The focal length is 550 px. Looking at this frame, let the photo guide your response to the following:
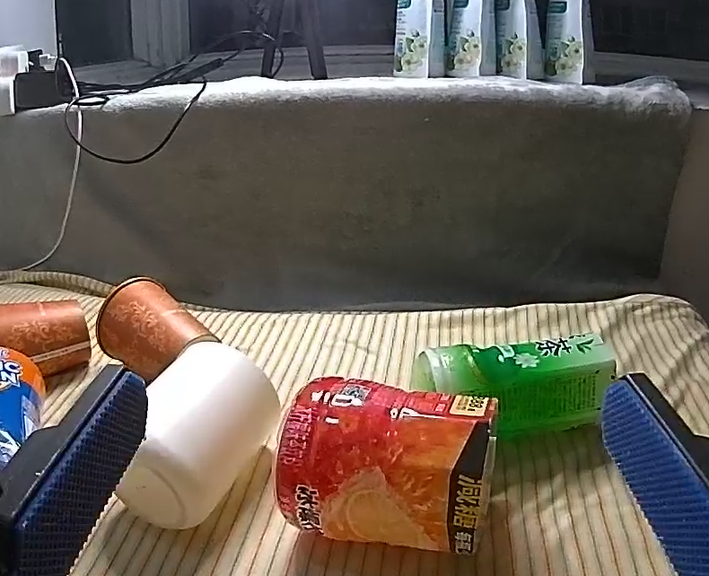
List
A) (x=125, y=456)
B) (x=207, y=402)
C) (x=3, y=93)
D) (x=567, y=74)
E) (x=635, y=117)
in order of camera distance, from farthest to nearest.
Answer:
(x=567, y=74) → (x=3, y=93) → (x=635, y=117) → (x=207, y=402) → (x=125, y=456)

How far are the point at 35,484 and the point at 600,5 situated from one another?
1378 millimetres

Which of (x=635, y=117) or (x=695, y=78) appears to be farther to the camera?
(x=695, y=78)

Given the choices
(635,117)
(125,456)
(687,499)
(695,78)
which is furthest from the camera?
(695,78)

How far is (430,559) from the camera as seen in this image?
258mm

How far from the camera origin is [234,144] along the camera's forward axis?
514 mm

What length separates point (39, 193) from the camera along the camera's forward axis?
558 mm

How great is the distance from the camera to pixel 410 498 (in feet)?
0.747

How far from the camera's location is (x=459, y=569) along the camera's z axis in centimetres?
25.0

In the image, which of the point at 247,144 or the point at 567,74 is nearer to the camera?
the point at 247,144

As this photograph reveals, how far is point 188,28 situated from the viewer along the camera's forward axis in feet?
4.018

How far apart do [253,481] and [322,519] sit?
8.6cm

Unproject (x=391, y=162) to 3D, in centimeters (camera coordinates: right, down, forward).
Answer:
(3.5, -11.6, 50.6)

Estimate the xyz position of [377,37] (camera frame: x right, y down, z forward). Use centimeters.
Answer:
(5.2, -58.6, 120.5)

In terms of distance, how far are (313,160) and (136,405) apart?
0.430m

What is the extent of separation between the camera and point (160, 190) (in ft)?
1.770

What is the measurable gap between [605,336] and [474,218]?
0.567 feet

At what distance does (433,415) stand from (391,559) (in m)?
0.085

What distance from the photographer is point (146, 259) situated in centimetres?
57.0

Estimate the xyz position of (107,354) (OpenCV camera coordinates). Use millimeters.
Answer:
(-196, 57, 408)

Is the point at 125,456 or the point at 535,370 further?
the point at 535,370

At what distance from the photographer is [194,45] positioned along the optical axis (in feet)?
4.111

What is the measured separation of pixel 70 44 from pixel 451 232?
36.47 inches
